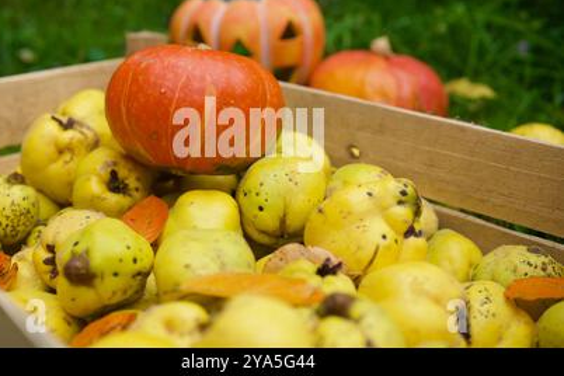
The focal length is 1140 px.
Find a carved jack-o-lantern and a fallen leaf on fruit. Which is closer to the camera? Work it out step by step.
Carved jack-o-lantern: at (257, 28), depth ≈ 130.5 cm
Fallen leaf on fruit: at (256, 286), depth ≈ 76.5 cm
Comparison: 76.5 < 130.5
Closer: fallen leaf on fruit
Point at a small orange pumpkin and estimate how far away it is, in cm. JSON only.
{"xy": [191, 90], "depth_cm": 91.3}
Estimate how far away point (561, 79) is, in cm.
148.9
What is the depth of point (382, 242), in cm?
84.7
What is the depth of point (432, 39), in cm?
162.3
